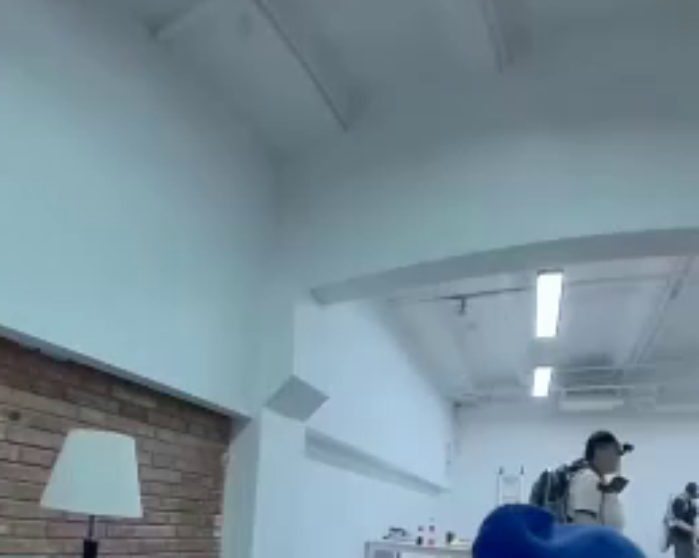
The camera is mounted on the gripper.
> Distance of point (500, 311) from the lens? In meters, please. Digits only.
4.360
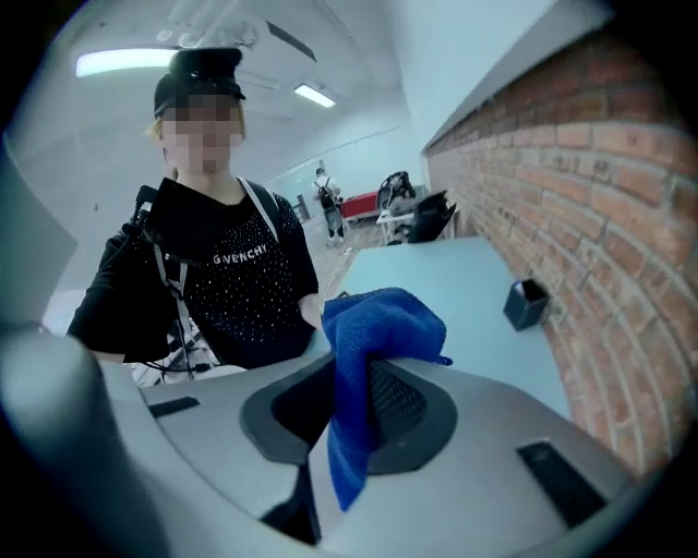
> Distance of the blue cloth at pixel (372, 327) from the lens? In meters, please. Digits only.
0.098
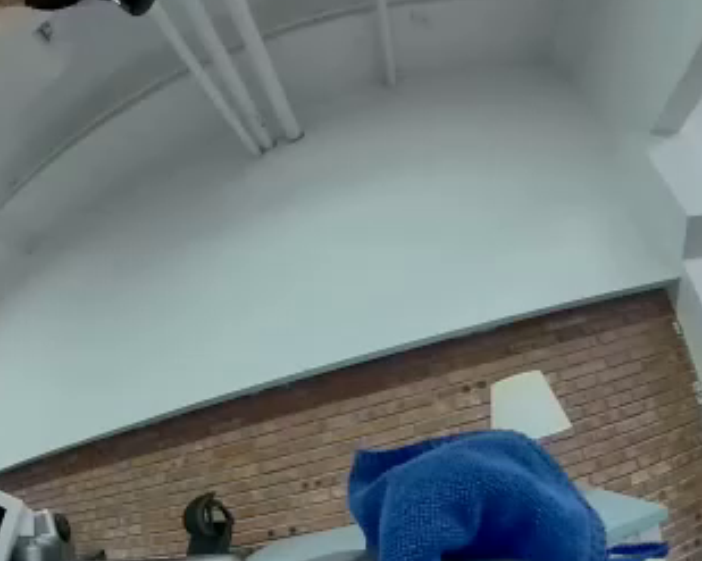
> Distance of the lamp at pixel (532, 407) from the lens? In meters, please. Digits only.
0.718
